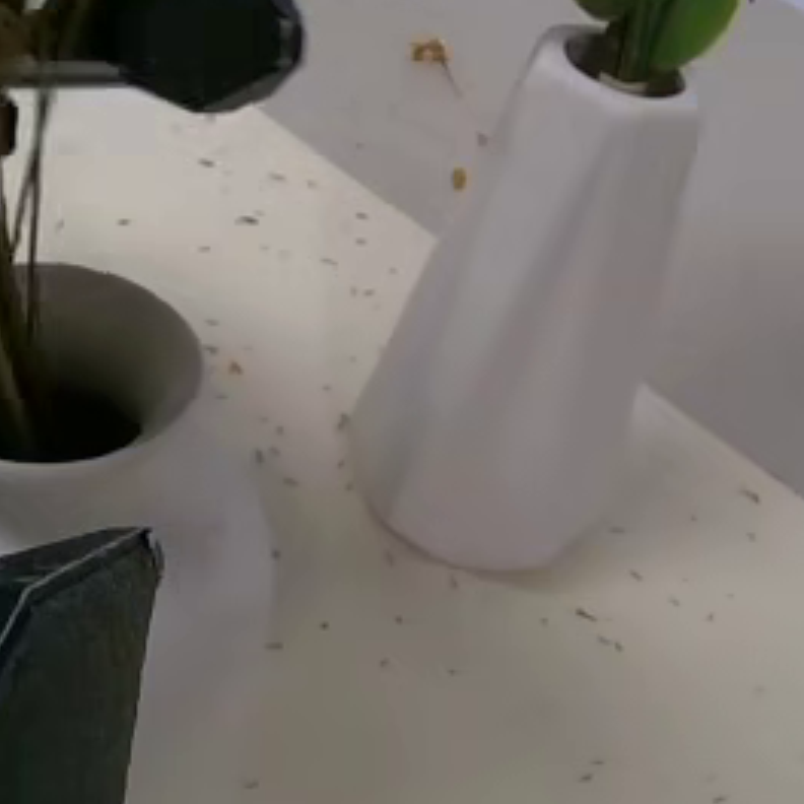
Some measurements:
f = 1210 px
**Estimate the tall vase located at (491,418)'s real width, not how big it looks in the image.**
59 mm.

